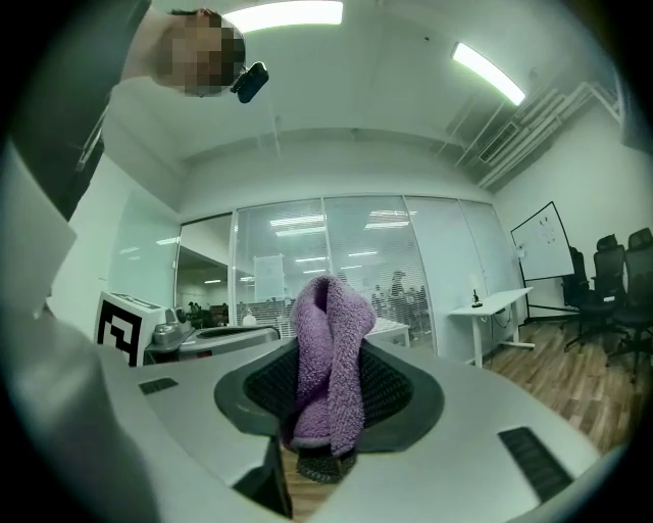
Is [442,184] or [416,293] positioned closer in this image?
[416,293]

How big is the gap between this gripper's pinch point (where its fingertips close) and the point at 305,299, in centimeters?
2.8

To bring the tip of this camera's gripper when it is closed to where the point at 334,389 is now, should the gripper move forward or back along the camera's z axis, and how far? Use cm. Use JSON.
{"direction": "back", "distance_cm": 2.2}

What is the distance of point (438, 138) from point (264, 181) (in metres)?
2.92

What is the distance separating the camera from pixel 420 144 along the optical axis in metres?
2.13

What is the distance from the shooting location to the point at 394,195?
1.90 meters

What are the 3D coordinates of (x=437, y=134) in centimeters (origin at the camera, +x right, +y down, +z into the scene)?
(181.9, -213.4, 179.6)

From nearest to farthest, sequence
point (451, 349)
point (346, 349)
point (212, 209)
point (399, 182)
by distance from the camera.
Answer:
point (346, 349) → point (451, 349) → point (212, 209) → point (399, 182)

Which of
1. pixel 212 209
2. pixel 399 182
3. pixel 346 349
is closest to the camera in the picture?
pixel 346 349

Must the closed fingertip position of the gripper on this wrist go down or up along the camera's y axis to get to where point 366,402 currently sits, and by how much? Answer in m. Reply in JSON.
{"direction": "down", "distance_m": 0.038}

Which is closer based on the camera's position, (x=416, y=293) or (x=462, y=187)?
(x=416, y=293)

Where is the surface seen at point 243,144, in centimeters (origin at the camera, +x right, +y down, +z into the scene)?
(-128.4, -179.5, 183.5)

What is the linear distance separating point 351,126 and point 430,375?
106.17 inches

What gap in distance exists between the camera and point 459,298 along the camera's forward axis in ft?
5.29

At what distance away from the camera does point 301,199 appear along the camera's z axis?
71.53 inches

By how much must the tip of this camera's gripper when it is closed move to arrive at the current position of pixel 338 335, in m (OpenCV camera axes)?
(0.014, -0.004, -0.008)

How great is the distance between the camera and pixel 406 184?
196.2 cm

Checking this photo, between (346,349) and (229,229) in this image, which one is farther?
(229,229)

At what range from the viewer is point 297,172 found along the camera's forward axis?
190.3 centimetres

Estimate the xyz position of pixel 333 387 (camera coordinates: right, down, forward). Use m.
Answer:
(0.004, 0.082, 0.085)

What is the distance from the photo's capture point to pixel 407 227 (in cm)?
182.0

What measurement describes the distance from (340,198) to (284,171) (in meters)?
0.88

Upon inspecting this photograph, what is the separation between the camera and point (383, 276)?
1666mm

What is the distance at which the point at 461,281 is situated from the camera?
1.67 m

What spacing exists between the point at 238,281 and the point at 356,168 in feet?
7.01

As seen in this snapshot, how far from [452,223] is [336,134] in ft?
7.30

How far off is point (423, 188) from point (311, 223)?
1768 millimetres
